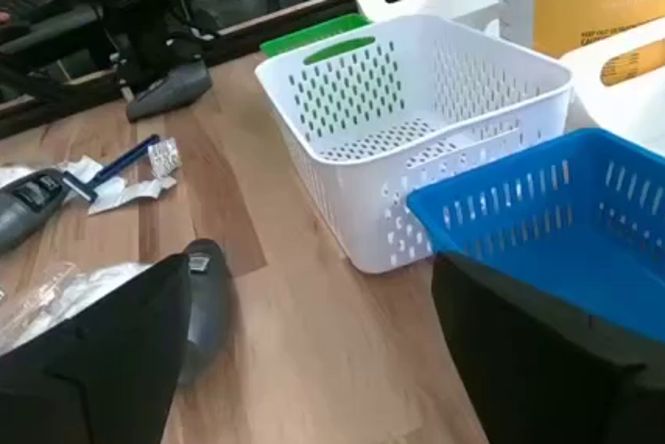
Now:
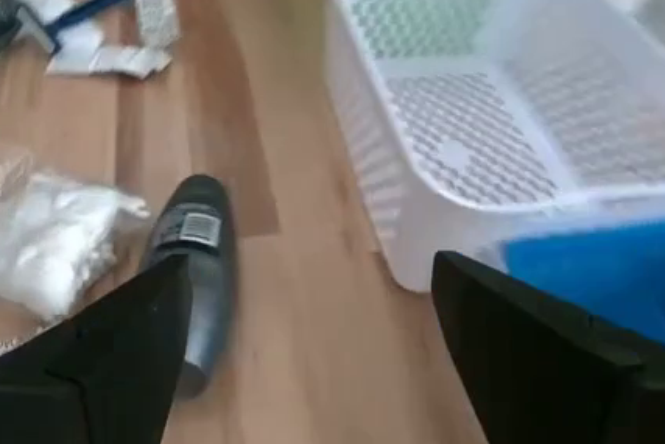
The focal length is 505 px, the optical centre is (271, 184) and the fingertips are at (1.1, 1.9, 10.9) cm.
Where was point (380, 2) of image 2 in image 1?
[314, 89]
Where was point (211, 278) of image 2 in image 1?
[205, 287]
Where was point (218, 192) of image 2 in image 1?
[213, 246]
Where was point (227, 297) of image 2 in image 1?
[223, 306]
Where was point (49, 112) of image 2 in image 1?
[90, 238]
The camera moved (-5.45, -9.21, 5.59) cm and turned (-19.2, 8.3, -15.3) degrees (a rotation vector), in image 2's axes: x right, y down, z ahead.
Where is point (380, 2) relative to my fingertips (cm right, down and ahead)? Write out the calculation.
Same point in image 1: (314, 89)
Lens distortion: small
Corrected for the turn = (314, 89) rotated by (19.2, -8.3, 15.3) degrees = (293, -95)
Shift in y = -95 - 2 = -97 px
Pixels from centre = -95 - 184 = -279 px
Depth = (focal length * move down - pixels from centre * move ahead) / shift = (505 * (-9.21) - (-279) * 5.59) / (-97) = (-4651.05 - (-1559.61)) / (-97) = -3091.44 / (-97) = 31.9 cm
Right of the camera = (x - centre x) * depth / focal length = (380 - 271) * 31.9 / 505 = 6.9 cm
Down from the camera = (y - centre y) * depth / focal length = (2 - 184) * 31.9 / 505 = -11.5 cm
Offset = (right, down, depth) - fingertips = (6.9, -11.5, 31.9) - (1.1, 1.9, 10.9) = (5.8, -13.4, 21.0) cm
Between the fingers? no
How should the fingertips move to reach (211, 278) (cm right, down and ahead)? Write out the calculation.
Same point in image 1: (205, 287)
Lens distortion: small
Corrected for the turn = (205, 287) rotated by (19.2, -8.3, 15.3) degrees = (127, 86)
Shift in y = 86 - 278 = -192 px
Pixels from centre = 86 - 184 = -98 px
Depth = (focal length * move down - pixels from centre * move ahead) / shift = (505 * (-9.21) - (-98) * 5.59) / (-192) = (-4651.05 - (-547.82)) / (-192) = -4103.23 / (-192) = 21.4 cm
Right of the camera = (x - centre x) * depth / focal length = (211 - 271) * 21.4 / 505 = -2.5 cm
Down from the camera = (y - centre y) * depth / focal length = (278 - 184) * 21.4 / 505 = 4.0 cm
Offset = (right, down, depth) - fingertips = (-2.5, 4.0, 21.4) - (1.1, 1.9, 10.9) = (-3.6, 2.1, 10.5) cm
Between the fingers? no
